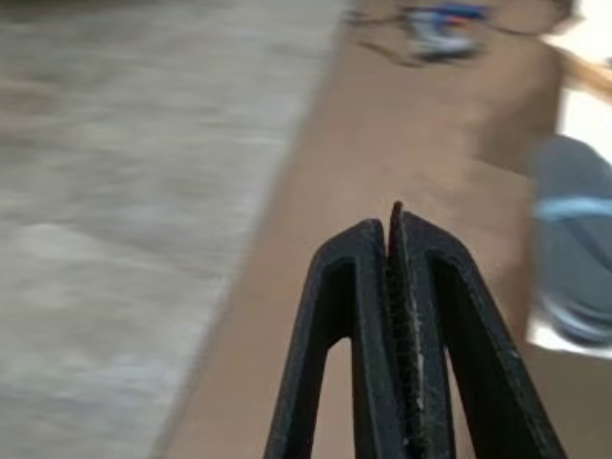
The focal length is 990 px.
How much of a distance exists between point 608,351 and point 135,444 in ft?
2.271

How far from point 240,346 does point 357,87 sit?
66.0 centimetres

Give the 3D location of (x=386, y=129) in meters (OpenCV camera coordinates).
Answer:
(0.140, -0.182, 1.820)

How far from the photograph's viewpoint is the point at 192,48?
2.031 meters

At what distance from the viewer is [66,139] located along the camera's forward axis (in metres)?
1.831

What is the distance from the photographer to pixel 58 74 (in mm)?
1987

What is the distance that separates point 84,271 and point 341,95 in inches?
24.27

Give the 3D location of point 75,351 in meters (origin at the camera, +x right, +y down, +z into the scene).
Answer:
(-0.347, 0.181, 1.468)

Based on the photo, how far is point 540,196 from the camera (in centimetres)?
101.6

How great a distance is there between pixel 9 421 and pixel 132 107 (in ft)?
2.372

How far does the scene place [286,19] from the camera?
2094mm

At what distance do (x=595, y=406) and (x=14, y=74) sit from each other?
4.684 ft

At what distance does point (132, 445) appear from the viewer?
4.408 feet

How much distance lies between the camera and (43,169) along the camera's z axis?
177.5cm

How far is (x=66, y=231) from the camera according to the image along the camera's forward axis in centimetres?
165.9

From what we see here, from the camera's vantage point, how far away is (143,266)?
62.66 inches

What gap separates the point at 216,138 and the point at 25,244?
1.311 feet

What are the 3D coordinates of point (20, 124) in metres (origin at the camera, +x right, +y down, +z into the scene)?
(-0.542, -0.196, 1.875)
